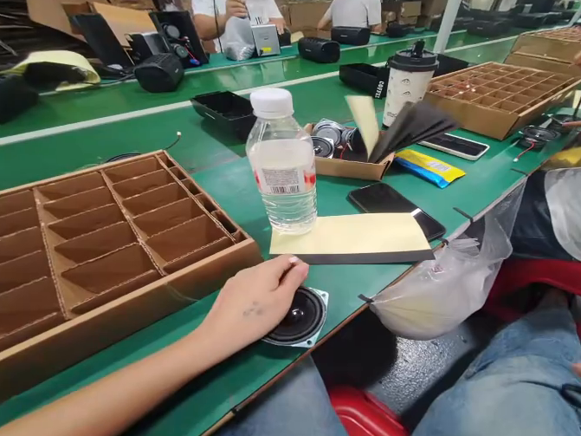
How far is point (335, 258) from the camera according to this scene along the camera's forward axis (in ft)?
1.156

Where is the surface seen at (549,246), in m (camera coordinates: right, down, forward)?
(0.609, 0.092, 0.555)

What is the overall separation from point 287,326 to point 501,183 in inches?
17.50

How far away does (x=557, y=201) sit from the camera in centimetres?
53.3

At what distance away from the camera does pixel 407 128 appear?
383 millimetres

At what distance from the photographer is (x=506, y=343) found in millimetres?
616

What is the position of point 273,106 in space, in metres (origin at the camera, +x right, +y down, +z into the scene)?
(-0.012, -0.117, 0.209)

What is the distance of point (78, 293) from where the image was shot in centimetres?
29.8

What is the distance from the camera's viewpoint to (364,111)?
1.323ft

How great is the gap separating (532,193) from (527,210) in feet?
0.213

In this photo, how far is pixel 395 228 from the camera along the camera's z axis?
0.341 metres

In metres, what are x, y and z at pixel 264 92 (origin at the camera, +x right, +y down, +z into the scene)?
(-0.019, -0.130, 0.207)

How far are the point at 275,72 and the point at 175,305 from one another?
150.0 centimetres

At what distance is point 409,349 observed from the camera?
2.830 ft

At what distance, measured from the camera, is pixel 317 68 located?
1237 millimetres
